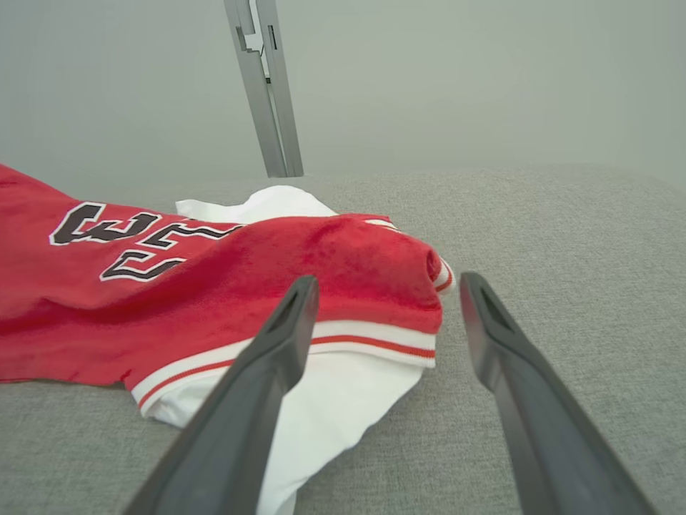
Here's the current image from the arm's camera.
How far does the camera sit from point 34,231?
273mm
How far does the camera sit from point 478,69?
586mm
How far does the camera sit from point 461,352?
199mm
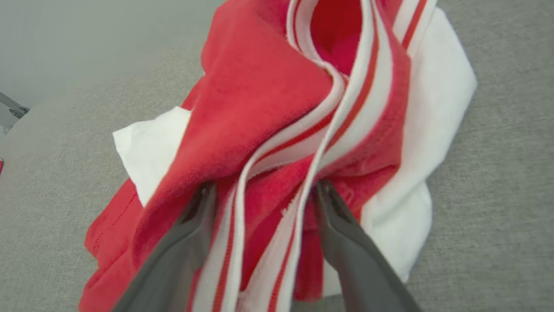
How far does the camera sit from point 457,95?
129mm
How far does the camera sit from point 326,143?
95mm
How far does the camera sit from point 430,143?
123mm
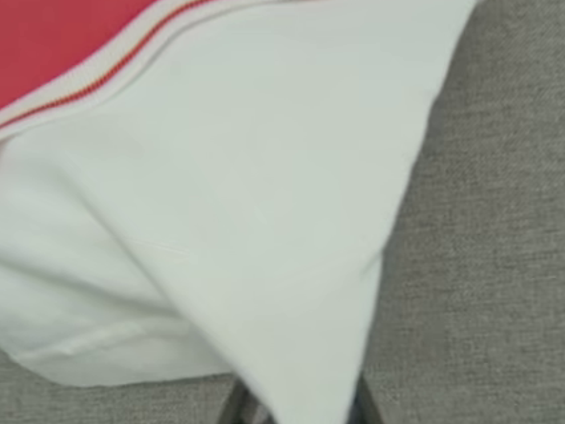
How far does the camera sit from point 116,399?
172mm
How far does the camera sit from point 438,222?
164mm
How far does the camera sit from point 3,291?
153mm
